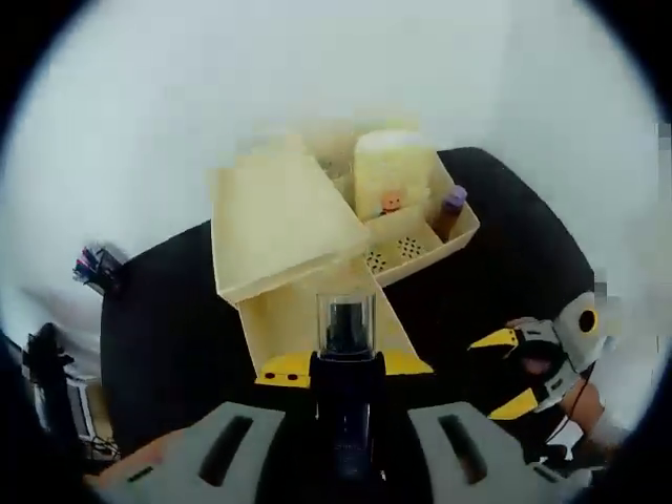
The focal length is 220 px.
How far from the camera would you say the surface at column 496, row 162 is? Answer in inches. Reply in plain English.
The surface at column 496, row 162 is at a depth of 20.1 inches.

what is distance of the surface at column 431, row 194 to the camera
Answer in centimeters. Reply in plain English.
Relative to the camera, the surface at column 431, row 194 sits at a depth of 31.8 centimeters.

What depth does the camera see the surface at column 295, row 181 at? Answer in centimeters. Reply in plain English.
The surface at column 295, row 181 sits 23.9 centimeters from the camera.

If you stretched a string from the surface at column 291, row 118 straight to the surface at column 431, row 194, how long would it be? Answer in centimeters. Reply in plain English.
distance from the surface at column 291, row 118 to the surface at column 431, row 194 is roughly 26.8 centimeters

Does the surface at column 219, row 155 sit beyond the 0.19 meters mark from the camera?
yep

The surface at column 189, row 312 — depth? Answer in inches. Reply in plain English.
The surface at column 189, row 312 is at a depth of 11.6 inches.

